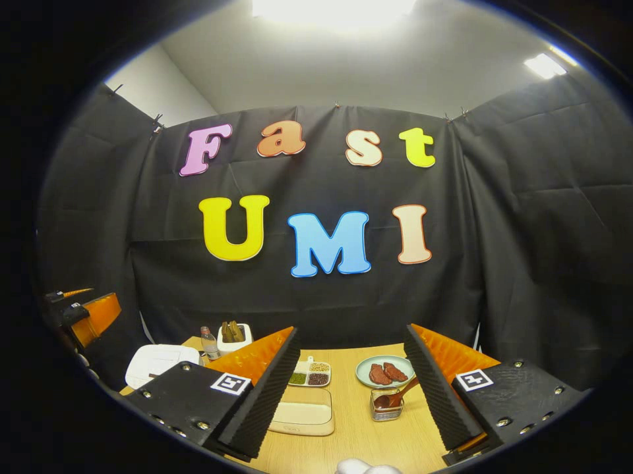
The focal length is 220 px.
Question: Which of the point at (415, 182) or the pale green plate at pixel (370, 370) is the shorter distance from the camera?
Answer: The pale green plate at pixel (370, 370)

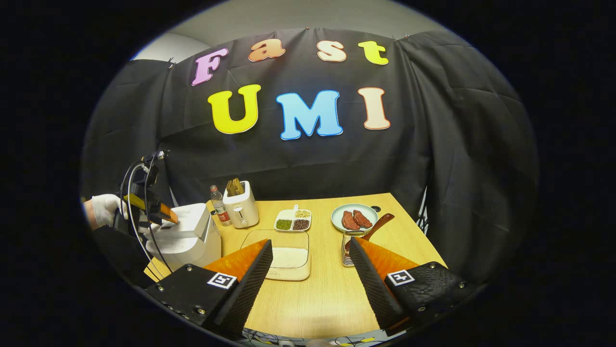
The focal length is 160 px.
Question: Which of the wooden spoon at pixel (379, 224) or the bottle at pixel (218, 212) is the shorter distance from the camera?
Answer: The wooden spoon

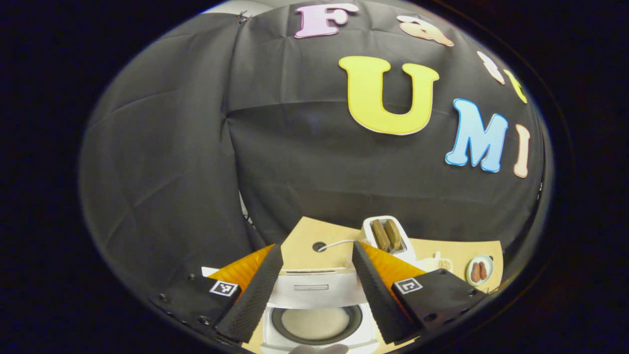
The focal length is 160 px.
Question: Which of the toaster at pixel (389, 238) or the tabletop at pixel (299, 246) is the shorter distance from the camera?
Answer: The toaster

